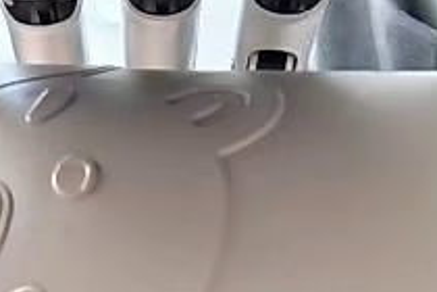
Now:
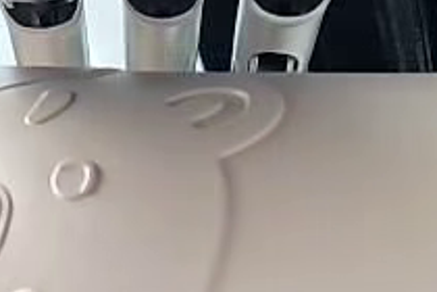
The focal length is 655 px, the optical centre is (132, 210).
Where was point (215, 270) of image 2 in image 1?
moved
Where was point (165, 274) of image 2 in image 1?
moved
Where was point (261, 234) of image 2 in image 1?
moved
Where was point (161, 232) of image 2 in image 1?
moved
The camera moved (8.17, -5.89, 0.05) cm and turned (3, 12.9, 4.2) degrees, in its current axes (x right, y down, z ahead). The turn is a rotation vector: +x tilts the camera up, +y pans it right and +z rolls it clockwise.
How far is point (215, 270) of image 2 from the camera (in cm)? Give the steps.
Match in image 1: it moved, so can't triangulate
Depth by eye ≈ 7.9 cm
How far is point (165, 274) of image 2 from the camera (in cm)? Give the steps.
Match in image 1: it moved, so can't triangulate
Depth by eye ≈ 8.0 cm
